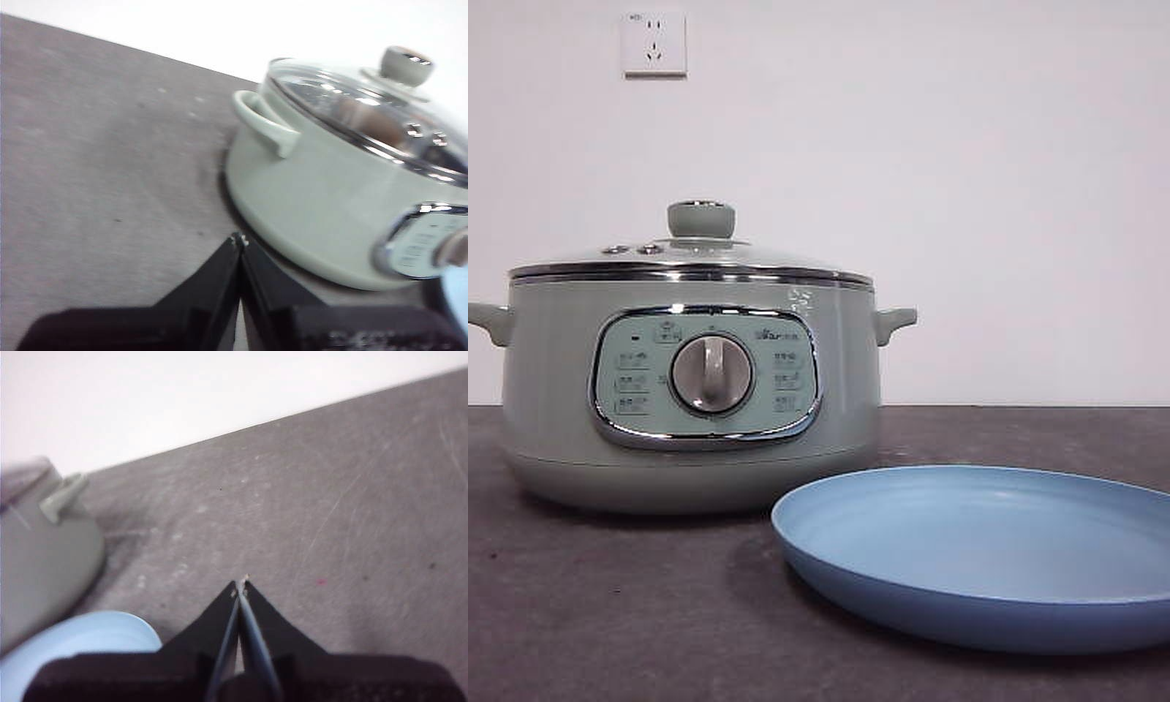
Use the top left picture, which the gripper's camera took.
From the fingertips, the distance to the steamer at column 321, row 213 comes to 14.1 centimetres.
